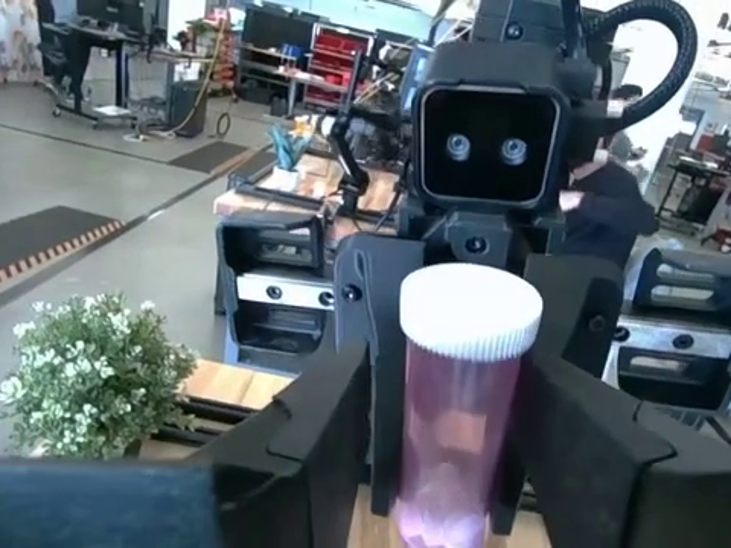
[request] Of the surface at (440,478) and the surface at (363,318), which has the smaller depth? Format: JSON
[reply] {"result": "surface at (440,478)"}
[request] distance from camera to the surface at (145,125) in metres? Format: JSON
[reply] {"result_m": 5.070}
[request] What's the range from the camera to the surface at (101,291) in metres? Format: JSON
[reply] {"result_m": 2.449}
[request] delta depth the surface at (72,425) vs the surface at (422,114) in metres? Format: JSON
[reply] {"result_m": 0.307}
